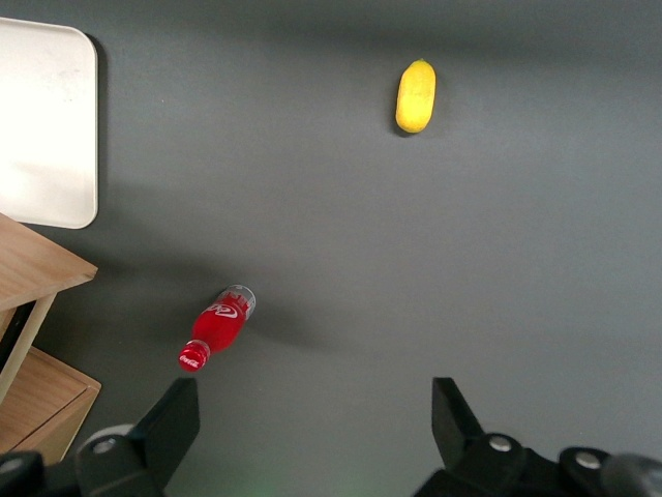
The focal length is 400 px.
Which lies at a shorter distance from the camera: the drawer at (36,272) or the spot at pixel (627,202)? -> The drawer at (36,272)
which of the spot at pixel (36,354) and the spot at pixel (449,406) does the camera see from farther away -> The spot at pixel (36,354)
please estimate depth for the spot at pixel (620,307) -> Approx. 59.8 cm
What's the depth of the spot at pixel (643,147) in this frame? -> Approx. 54.9 cm
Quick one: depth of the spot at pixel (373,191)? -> Approx. 56.6 cm
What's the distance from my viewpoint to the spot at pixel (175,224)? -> Approx. 58.2 cm
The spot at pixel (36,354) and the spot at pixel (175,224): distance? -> Approx. 31.0 cm
